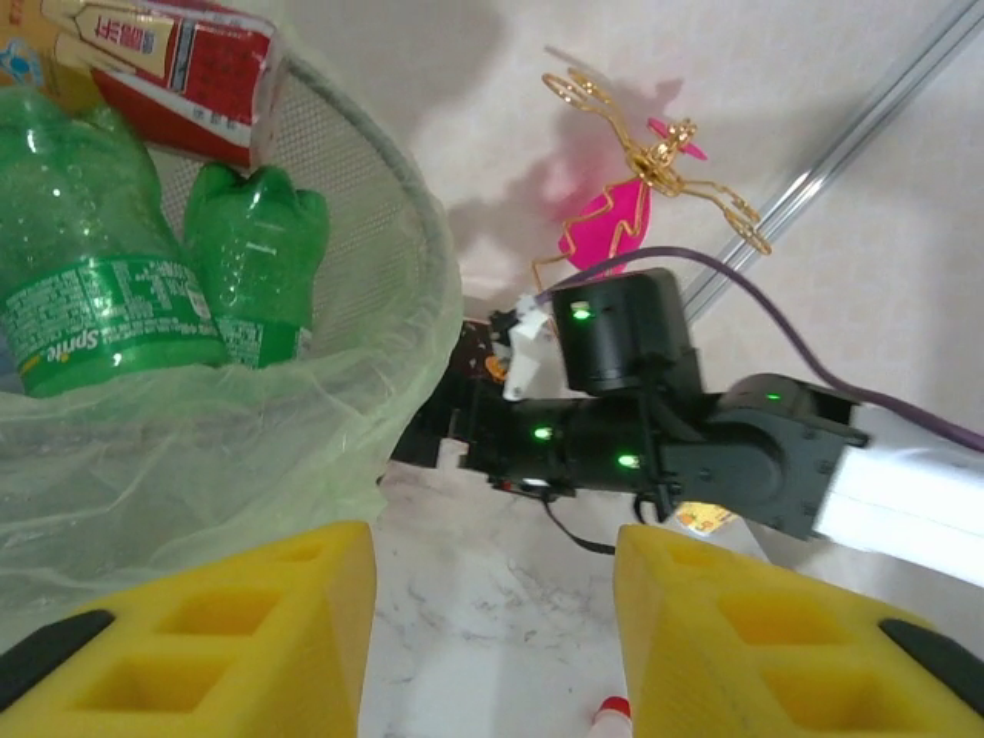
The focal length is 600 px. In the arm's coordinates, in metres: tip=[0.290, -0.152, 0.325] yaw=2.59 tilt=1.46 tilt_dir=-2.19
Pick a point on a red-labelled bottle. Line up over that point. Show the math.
Red-labelled bottle: at (169, 54)
Spot straight below the gripper: below the image
Gap right in the image ≈ -0.127 m
Gap up in the image ≈ 0.183 m
Image right, in the arm's axes = (cos(yaw), sin(yaw)) = (cos(2.59), sin(2.59)) = (-0.852, 0.524)
Image up, in the arm's axes = (-sin(yaw), cos(yaw)) = (-0.524, -0.852)
Move = gap right × image right + gap up × image up = -0.127 × (-0.852, 0.524) + 0.183 × (-0.524, -0.852) = (0.012, -0.222) m
Goal = tip + move = (0.290, -0.152) + (0.012, -0.222) = (0.302, -0.374) m
Distance to move = √(0.012² + (-0.222)²) = 0.222 m
Already lined up (within 0.02 m)? 0.222 ≥ 0.02, so no
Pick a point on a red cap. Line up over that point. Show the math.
Red cap: at (611, 712)
Spot straight below the gripper: below the image
Gap right in the image ≈ 0.276 m
Gap up in the image ≈ 0.144 m
Image right, in the arm's axes = (cos(yaw), sin(yaw)) = (cos(2.59), sin(2.59)) = (-0.852, 0.524)
Image up, in the arm's axes = (-sin(yaw), cos(yaw)) = (-0.524, -0.852)
Move = gap right × image right + gap up × image up = 0.276 × (-0.852, 0.524) + 0.144 × (-0.524, -0.852) = (-0.311, 0.022) m
Goal = tip + move = (0.290, -0.152) + (-0.311, 0.022) = (-0.021, -0.130) m
Distance to move = √((-0.311)² + 0.022²) = 0.312 m
Already lined up (within 0.02 m)? 0.312 ≥ 0.02, so no
